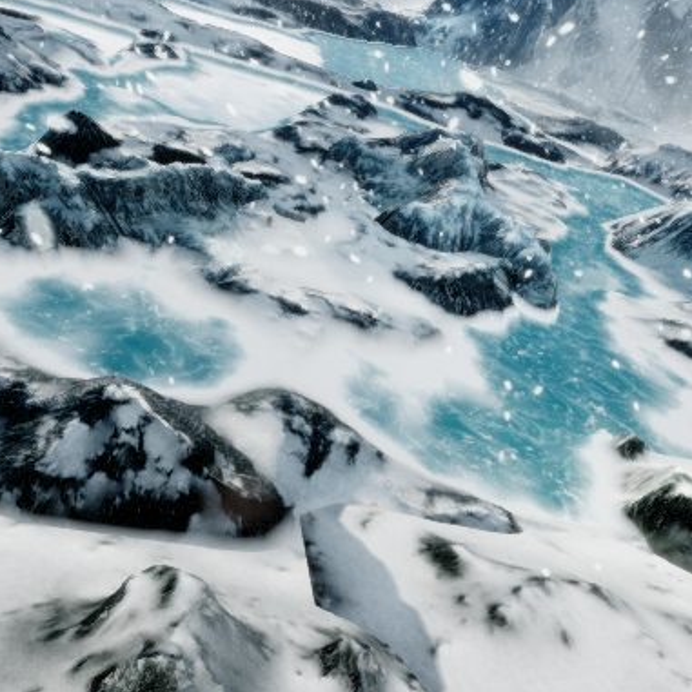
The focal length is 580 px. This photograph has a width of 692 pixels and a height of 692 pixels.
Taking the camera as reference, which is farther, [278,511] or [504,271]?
[504,271]

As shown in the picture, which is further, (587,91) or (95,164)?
(587,91)

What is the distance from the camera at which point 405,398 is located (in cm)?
610

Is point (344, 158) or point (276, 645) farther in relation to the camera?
point (344, 158)

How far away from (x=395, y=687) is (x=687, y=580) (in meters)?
3.14

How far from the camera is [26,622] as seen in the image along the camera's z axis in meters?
2.43

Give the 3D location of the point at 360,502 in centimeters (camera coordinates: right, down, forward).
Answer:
(8, 116, 438)

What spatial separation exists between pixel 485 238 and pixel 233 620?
25.5ft

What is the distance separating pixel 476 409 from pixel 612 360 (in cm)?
326

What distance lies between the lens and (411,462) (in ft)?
17.3

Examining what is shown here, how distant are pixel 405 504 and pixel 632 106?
3790 cm

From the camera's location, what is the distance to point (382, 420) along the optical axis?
225 inches

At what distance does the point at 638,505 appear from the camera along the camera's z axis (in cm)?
547

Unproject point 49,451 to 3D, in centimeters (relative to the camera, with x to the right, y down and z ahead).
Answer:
(-184, 65, 336)

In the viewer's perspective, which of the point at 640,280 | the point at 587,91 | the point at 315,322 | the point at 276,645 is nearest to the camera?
the point at 276,645

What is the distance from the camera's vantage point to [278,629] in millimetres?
2962

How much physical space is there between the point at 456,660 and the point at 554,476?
3.24 metres

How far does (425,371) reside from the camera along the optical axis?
656 centimetres

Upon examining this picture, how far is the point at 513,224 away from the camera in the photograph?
9330mm

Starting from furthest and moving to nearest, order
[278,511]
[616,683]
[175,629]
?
1. [278,511]
2. [616,683]
3. [175,629]

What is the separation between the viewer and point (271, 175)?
8507mm

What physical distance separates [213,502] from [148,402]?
0.78m

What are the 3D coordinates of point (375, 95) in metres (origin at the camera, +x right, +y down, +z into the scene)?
(0.71, -7.34, 17.38)
